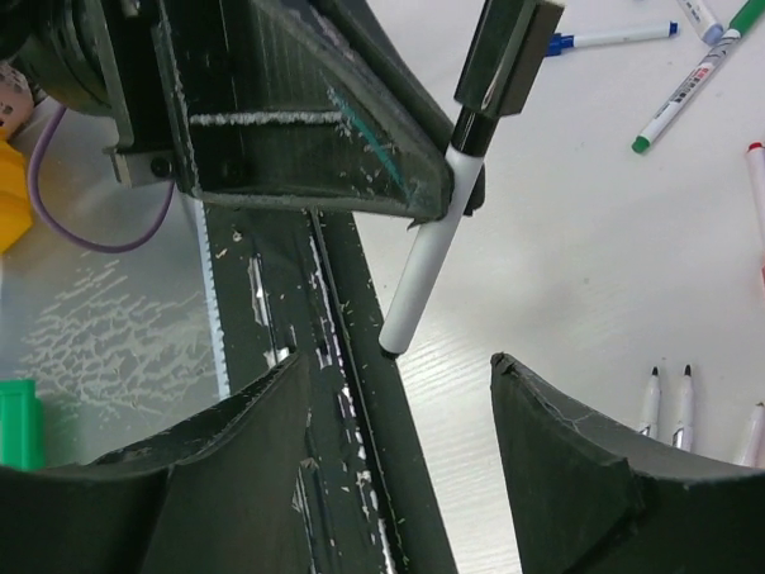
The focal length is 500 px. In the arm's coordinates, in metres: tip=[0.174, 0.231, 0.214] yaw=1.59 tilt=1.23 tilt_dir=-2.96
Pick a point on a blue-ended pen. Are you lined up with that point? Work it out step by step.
Blue-ended pen: pixel (663, 31)
Going straight down, the gripper lands at: (400, 362)
Error right in the image ≈ 0.120 m
Error up in the image ≈ 0.265 m
Image right, in the arm's axes = (cos(yaw), sin(yaw)) = (cos(1.59), sin(1.59)) = (-0.019, 1.000)
Image up, in the arm's axes = (-sin(yaw), cos(yaw)) = (-1.000, -0.019)
Move = error right × image right + error up × image up = 0.120 × (-0.019, 1.000) + 0.265 × (-1.000, -0.019) = (-0.267, 0.115) m
Goal = tip + move = (0.174, 0.231) + (-0.267, 0.115) = (-0.093, 0.346) m
Length of the move = √((-0.267)² + 0.115²) = 0.291 m
Lined up (within 0.02 m)? 0.291 ≥ 0.02, so no
